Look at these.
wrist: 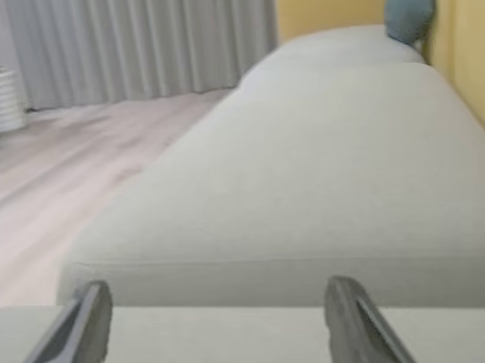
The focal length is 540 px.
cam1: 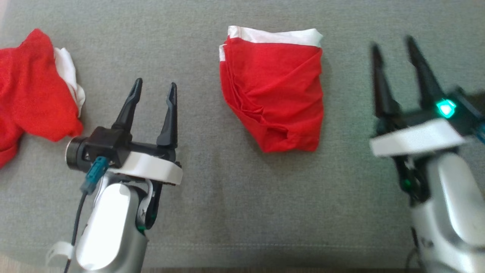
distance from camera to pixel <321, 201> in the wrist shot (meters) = 0.60
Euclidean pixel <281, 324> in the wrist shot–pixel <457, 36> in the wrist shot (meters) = 1.18
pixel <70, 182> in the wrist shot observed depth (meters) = 2.15
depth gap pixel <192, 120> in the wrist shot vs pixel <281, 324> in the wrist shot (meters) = 2.61
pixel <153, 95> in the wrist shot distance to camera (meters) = 3.99
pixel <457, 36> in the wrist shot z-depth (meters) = 1.35
